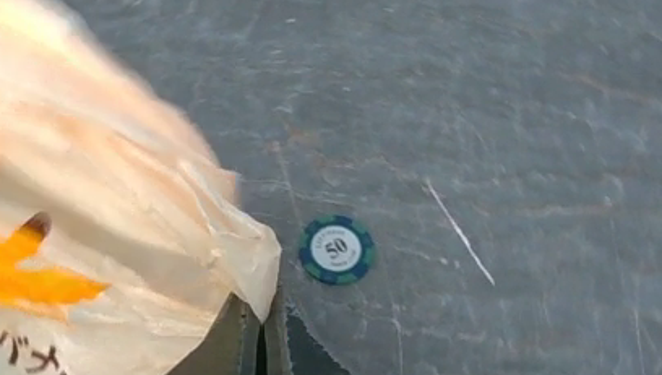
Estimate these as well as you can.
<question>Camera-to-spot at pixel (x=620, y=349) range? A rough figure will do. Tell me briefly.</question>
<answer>It's about 36 cm away.</answer>
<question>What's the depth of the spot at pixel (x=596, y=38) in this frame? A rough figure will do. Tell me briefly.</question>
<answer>Somewhere near 47 cm.</answer>
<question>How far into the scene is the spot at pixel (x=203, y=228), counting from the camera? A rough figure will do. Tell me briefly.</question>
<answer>It's roughly 13 cm from the lens.</answer>
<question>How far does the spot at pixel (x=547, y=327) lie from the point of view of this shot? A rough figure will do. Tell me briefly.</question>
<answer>37 cm, roughly.</answer>
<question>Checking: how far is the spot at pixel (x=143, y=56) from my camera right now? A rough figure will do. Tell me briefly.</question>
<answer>I'd estimate 43 cm.</answer>
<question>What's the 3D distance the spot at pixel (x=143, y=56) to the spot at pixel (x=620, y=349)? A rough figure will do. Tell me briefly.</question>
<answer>~32 cm</answer>
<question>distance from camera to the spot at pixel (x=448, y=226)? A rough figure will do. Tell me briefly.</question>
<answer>Approximately 39 cm.</answer>
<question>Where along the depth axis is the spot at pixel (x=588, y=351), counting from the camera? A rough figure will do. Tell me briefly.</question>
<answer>The depth is 36 cm.</answer>
